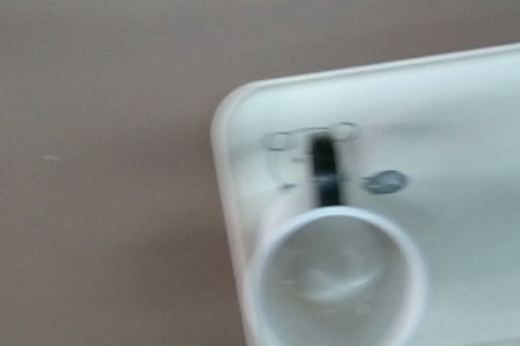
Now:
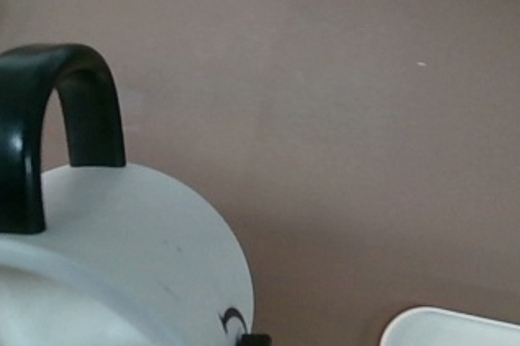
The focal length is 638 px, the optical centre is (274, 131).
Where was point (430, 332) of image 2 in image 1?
[272, 110]
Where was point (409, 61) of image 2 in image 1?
out of view
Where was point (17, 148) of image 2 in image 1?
moved
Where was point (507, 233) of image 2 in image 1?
out of view
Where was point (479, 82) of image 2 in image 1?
out of view
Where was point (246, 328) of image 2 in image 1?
on the gripper
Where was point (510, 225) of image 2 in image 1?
out of view
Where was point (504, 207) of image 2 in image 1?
out of view
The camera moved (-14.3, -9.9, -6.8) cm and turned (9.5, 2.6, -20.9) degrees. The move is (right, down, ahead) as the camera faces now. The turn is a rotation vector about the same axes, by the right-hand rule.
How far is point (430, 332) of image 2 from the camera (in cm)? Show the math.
Same point in image 1: (272, 110)
Lens distortion: small
With the camera's turn undone = (272, 110) rotated by (-9.5, -2.6, 20.9) degrees = (232, 209)
Shift in x = 232 - 430 = -198 px
Pixels from centre = 232 - 274 = -42 px
Depth = (focal length * move right - pixels from centre * move ahead) / shift = (638 * (-14.3) - (-42) * (-6.8)) / (-198) = (-9123.4 - 285.6) / (-198) = -9409 / (-198) = 47.5 cm
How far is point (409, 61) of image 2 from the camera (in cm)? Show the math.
Same point in image 1: out of view, so can't triangulate
Depth: about 47.5 cm
